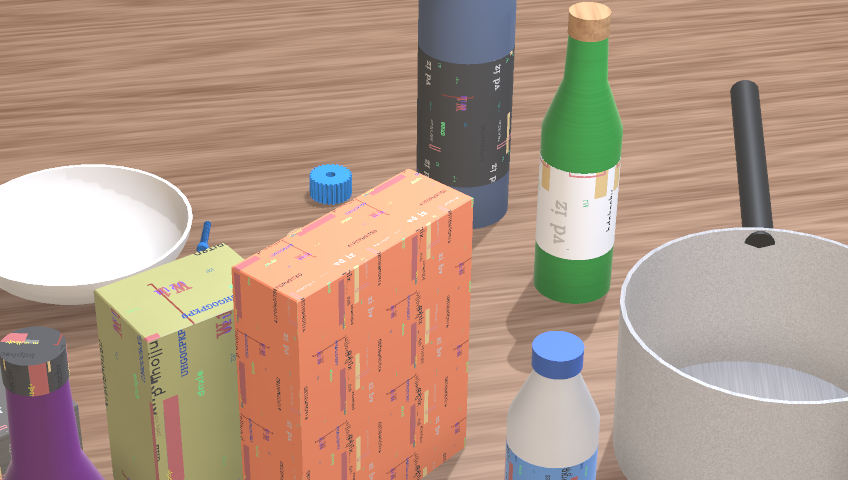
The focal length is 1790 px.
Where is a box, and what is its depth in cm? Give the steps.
Pixel: (172, 370)
Edge pixels: (101, 361), (236, 361)
Size in the image = 236 - 101 = 135 px
Actual size ~ 8.9 cm
Depth = focal length * actual size / size in the image = 1790 * 8.9 / 135 = 118.0 cm
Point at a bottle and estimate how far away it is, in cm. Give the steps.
Pixel: (579, 168)
Edge pixels: (540, 150), (620, 155)
Size in the image = sqrt((620 - 540)**2 + (155 - 150)**2) = 80 px
Actual size ~ 5.8 cm
Depth = focal length * actual size / size in the image = 1790 * 5.8 / 80 = 129.8 cm
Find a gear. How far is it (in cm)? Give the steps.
Pixel: (330, 184)
Edge pixels: (310, 184), (351, 184)
Size in the image = 351 - 310 = 41 px
Actual size ~ 3.4 cm
Depth = focal length * actual size / size in the image = 1790 * 3.4 / 41 = 148.4 cm
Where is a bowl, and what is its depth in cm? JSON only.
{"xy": [86, 230], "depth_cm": 143.4}
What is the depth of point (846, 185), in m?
1.518
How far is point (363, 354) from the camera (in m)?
1.082
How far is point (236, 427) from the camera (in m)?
1.136
